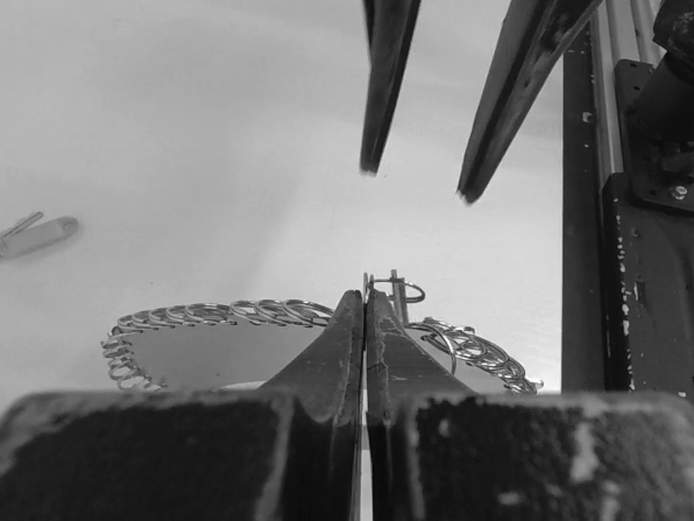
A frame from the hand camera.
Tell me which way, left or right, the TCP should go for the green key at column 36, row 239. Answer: Left.
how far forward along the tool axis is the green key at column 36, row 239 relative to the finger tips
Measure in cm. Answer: 12.9 cm.
